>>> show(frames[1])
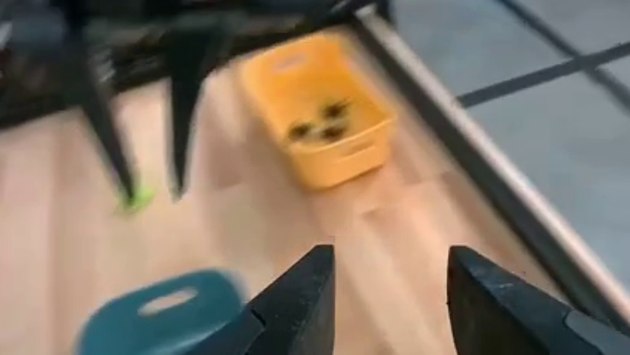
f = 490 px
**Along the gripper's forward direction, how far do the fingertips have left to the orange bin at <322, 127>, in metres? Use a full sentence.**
The approach-axis offset between the TCP and the orange bin at <322, 127> is 0.372 m.

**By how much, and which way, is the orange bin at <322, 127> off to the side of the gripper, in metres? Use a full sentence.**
The lateral shift required before the jaws line up with the orange bin at <322, 127> is 0.044 m to the left.

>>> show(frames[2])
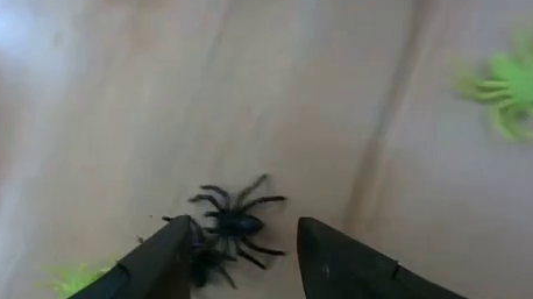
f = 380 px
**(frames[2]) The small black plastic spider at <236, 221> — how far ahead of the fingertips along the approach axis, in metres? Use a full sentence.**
Projected onto the approach axis, the distance from the fingertips to the small black plastic spider at <236, 221> comes to 0.013 m.

